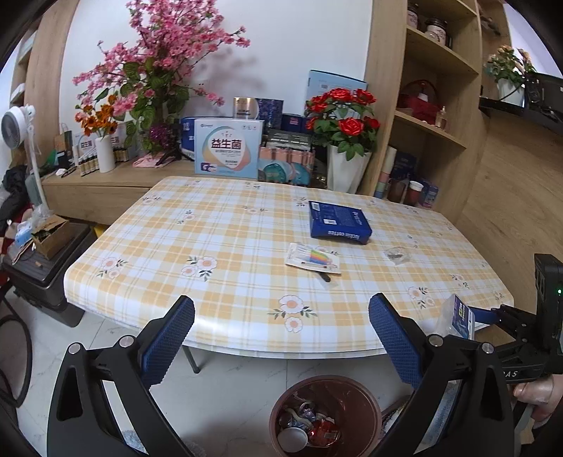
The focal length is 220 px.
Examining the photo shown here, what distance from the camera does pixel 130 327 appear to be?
278 millimetres

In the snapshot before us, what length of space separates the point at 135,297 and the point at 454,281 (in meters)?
0.707

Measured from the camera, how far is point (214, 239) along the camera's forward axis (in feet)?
1.477

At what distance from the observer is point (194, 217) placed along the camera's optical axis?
0.512m

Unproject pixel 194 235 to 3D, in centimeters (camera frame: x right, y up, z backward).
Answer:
(-18.8, -0.5, -45.1)

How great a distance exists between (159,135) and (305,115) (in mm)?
707

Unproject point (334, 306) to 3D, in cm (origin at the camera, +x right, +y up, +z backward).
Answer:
(9.2, -12.2, -34.0)

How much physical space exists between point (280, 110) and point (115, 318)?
35.39 inches

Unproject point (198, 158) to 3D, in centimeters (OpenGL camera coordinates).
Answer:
(-33.8, 31.2, -81.6)

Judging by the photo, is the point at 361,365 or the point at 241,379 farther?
the point at 361,365

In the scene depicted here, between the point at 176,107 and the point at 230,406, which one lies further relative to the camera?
the point at 176,107

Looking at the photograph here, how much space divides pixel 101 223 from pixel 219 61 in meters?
1.054

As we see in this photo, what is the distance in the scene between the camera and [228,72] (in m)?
0.837

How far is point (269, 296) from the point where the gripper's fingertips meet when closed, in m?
0.226

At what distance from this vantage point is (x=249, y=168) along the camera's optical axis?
2.736ft

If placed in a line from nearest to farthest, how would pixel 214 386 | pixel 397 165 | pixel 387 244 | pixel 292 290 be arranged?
pixel 292 290
pixel 387 244
pixel 214 386
pixel 397 165

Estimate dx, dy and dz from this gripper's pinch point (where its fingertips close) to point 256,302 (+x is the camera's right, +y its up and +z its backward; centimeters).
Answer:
(-3.7, -7.4, -20.0)

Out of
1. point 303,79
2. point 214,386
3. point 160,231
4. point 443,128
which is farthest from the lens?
point 303,79

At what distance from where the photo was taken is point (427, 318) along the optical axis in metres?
0.323

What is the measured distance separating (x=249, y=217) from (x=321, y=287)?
0.266 meters

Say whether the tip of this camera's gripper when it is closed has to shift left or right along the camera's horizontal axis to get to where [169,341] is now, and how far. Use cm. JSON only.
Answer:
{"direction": "left", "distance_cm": 4.7}

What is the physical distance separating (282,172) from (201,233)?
418 millimetres

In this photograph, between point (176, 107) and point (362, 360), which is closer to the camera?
point (362, 360)

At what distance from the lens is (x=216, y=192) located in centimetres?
64.4

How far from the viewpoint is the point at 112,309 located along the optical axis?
0.902 ft

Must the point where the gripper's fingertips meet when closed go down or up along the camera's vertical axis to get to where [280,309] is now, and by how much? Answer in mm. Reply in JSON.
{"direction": "down", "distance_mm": 84}

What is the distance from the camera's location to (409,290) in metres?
0.385
